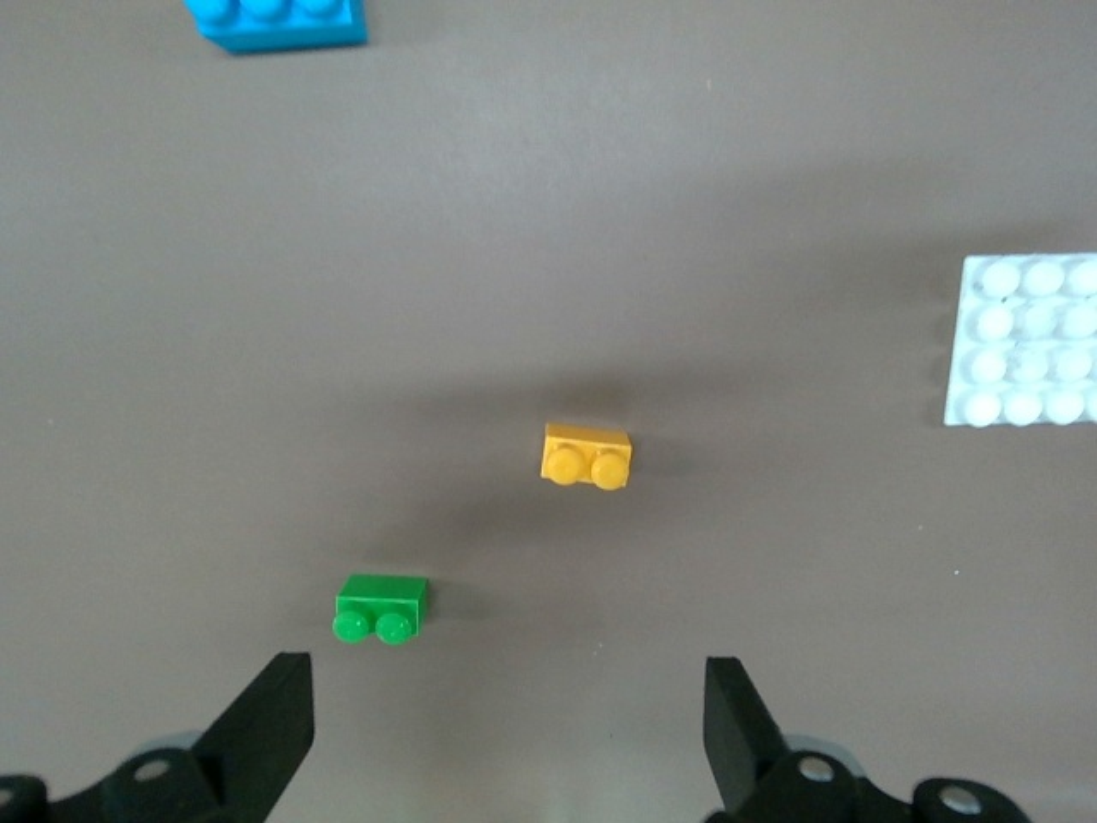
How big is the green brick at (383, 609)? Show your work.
Actual size: about 6.7 cm
Edge pixels: (335, 607), (426, 611)
Apparent size = sqrt((426 - 335)^2 + (611 - 607)^2) = 91 px
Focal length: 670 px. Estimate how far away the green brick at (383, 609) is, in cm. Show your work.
Depth = focal length * actual size / apparent size = 670 * 6.7 / 91 = 49.3 cm
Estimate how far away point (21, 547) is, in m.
0.519
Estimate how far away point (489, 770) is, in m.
0.585
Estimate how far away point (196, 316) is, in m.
0.478
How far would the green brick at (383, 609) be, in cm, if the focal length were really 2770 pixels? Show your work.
Depth = focal length * actual size / apparent size = 2770 * 6.7 / 91 = 203.9 cm
